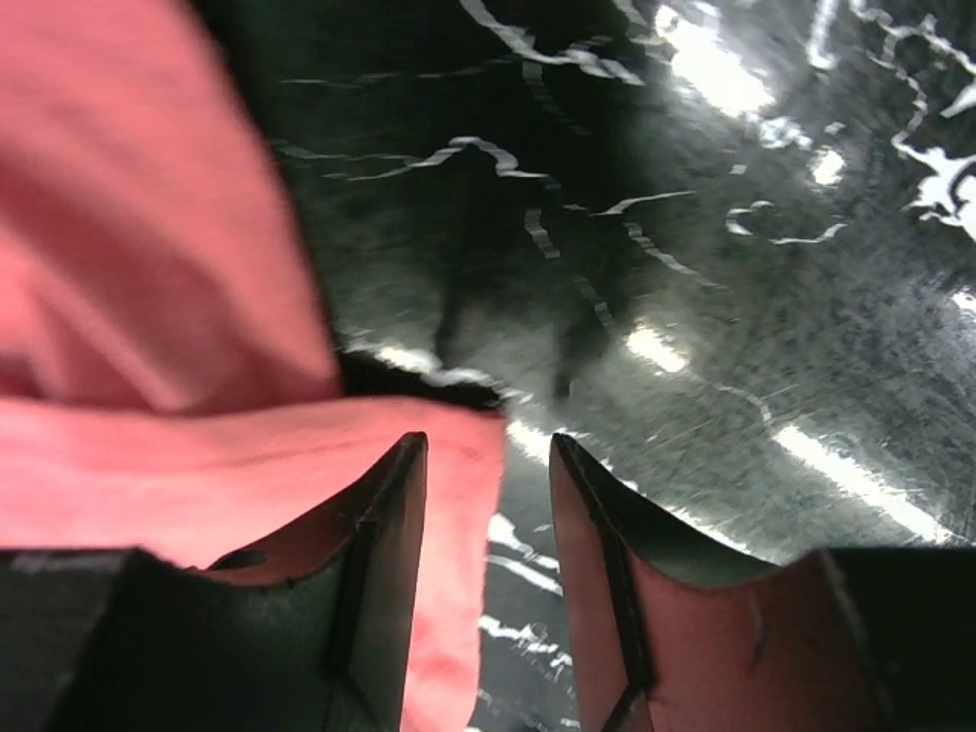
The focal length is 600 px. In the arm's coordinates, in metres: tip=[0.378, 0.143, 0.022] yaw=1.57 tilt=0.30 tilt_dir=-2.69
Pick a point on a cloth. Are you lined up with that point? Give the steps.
Cloth: pixel (177, 420)
Where the gripper would land: (492, 424)
Gap right in the image ≈ -0.072 m
Gap up in the image ≈ 0.012 m
Image right, in the arm's axes = (cos(yaw), sin(yaw)) = (cos(1.57), sin(1.57)) = (0.001, 1.000)
Image up, in the arm's axes = (-sin(yaw), cos(yaw)) = (-1.000, 0.001)
Move = gap right · image right + gap up · image up = -0.072 · (0.001, 1.000) + 0.012 · (-1.000, 0.001) = (-0.012, -0.072) m
Goal = tip + move = (0.378, 0.143) + (-0.012, -0.072) = (0.366, 0.071) m
Distance to move = √((-0.012)² + (-0.072)²) = 0.073 m
Lined up (within 0.02 m)? 0.073 ≥ 0.02, so no
